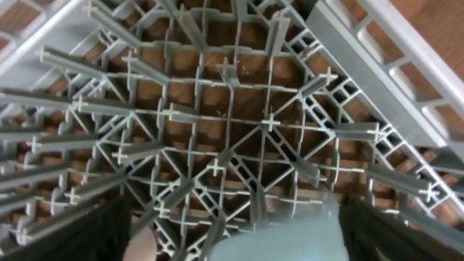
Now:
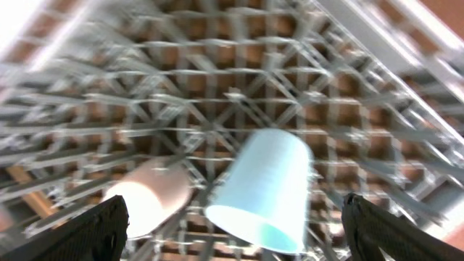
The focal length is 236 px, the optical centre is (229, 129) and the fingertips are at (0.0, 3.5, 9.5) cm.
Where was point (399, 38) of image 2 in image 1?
[424, 112]
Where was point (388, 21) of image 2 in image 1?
[413, 91]
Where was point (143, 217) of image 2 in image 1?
out of view
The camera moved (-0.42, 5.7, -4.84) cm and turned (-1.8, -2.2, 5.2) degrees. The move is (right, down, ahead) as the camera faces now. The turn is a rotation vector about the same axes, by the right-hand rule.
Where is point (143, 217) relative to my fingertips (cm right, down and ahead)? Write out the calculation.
Match in image 1: out of view, so can't triangulate
Depth ≈ 22.5 cm
Right of the camera = (x - centre x) * depth / focal length = (143 - 229) * 22.5 / 236 = -8.2 cm
Down from the camera = (y - centre y) * depth / focal length = (217 - 129) * 22.5 / 236 = 8.4 cm
From the fingertips = (right, down, depth) - fingertips = (-8.2, 8.4, 22.5) - (0.0, 3.5, 9.5) = (-8.2, 4.9, 13.0) cm
Is that point where the fingertips would close? no
